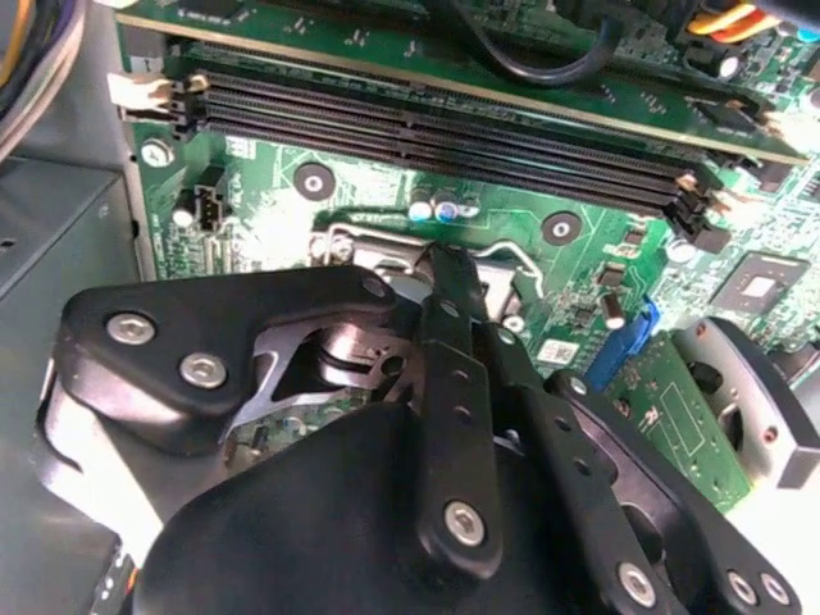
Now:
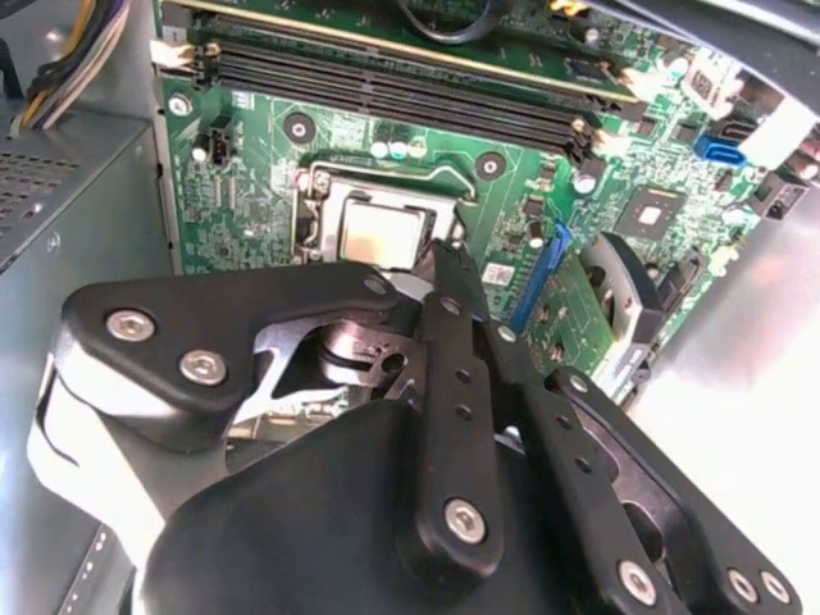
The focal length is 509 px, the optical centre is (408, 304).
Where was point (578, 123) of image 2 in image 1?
[687, 179]
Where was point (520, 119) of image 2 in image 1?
[609, 173]
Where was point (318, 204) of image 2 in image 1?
hidden
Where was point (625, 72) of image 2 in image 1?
[771, 116]
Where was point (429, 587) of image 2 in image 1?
on the gripper
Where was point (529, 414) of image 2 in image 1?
on the gripper
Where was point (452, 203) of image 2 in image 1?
[510, 273]
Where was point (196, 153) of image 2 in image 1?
[178, 216]
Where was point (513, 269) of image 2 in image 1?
[576, 346]
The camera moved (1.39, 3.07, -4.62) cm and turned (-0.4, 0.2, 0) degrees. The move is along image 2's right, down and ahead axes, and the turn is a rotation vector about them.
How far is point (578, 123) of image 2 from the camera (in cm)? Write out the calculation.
Match in image 1: (687, 179)
Lens distortion: small
Corrected for the turn = (687, 179) rotated by (0.4, -0.2, 0) degrees = (685, 175)
Disparity in x = 685 - 578 = 107 px
Pixels from centre = 685 - 408 = 277 px
Depth = (focal length * move right - pixels from centre * move ahead) / disparity = (509 * 1.39 - 277 * (-4.62)) / 107 = (707.51 - (-1279.74)) / 107 = 1987.25 / 107 = 18.6 cm
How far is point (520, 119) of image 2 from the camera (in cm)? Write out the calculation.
Match in image 1: (609, 173)
Lens distortion: small
Corrected for the turn = (609, 173) rotated by (0.4, -0.2, 0) degrees = (607, 169)
Disparity in x = 607 - 520 = 87 px
Pixels from centre = 607 - 408 = 199 px
Depth = (focal length * move right - pixels from centre * move ahead) / disparity = (509 * 1.39 - 199 * (-4.62)) / 87 = (707.51 - (-919.38)) / 87 = 1626.89 / 87 = 18.7 cm
